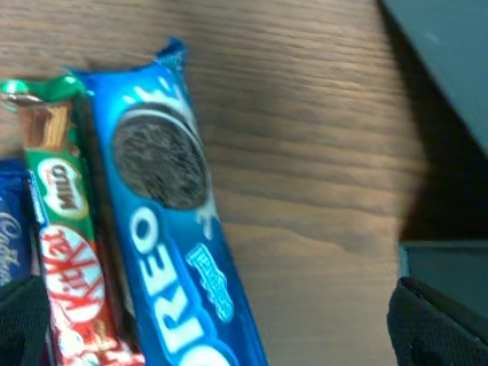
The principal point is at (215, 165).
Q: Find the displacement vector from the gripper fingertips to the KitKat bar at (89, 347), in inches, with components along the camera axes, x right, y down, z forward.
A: -2.0, 1.6, 2.2
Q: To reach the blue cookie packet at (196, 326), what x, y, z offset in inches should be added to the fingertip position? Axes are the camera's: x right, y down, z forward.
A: -0.3, 1.1, 1.9
